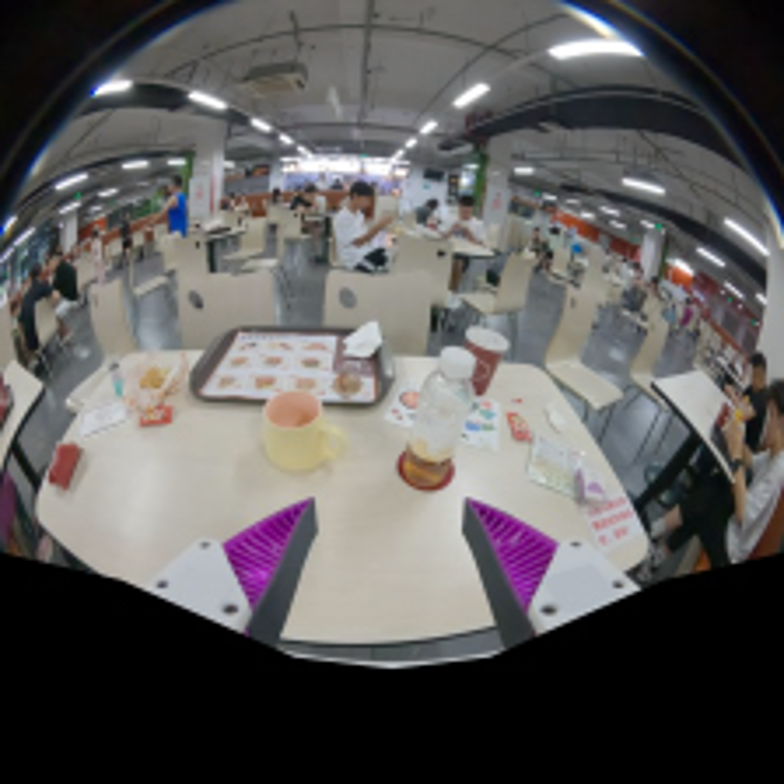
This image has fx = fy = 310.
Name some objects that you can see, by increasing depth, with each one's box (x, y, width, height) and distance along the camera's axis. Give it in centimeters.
1. clear plastic bottle: [402, 346, 74, 144]; 34.4 cm
2. yellow mug: [262, 392, 84, 80]; 38.1 cm
3. red sauce packet: [140, 406, 32, 21]; 46.4 cm
4. red sauce packet: [508, 413, 24, 28]; 56.5 cm
5. red paper cup: [466, 329, 45, 67]; 56.7 cm
6. brown serving tray: [189, 326, 207, 84]; 65.0 cm
7. white crumpled tissue: [343, 322, 39, 38]; 70.9 cm
8. beige chair: [178, 270, 98, 80]; 82.2 cm
9. beige chair: [322, 270, 108, 87]; 95.3 cm
10. beige chair: [546, 290, 77, 137]; 151.8 cm
11. beige chair: [392, 234, 60, 78]; 176.1 cm
12. beige chair: [458, 256, 78, 84]; 197.1 cm
13. beige chair: [550, 242, 20, 45]; 440.4 cm

